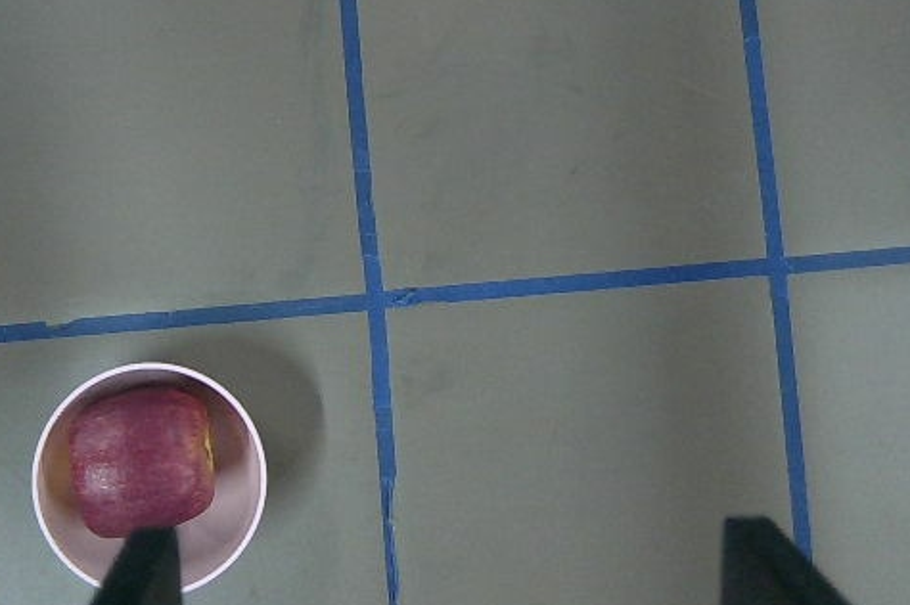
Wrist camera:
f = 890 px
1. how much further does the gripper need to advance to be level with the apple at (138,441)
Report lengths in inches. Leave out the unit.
11.3
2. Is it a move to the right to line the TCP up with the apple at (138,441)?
No.
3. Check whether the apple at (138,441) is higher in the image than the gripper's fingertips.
Yes.
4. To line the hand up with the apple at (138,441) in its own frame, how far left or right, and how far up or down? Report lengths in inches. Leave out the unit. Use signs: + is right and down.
(-5.4, 3.3)
